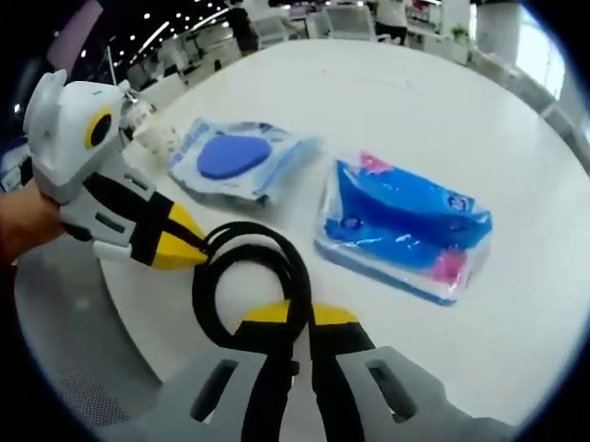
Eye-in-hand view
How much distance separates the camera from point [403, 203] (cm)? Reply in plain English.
The camera's distance to point [403, 203] comes out to 13.0 centimetres.
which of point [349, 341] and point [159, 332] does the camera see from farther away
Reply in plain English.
Comparing how far point [349, 341] and point [159, 332] are from the camera, the farther is point [159, 332].
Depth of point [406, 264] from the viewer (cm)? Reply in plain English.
From where the picture was taken, point [406, 264] is about 12.5 centimetres away.
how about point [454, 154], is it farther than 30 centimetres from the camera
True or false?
False
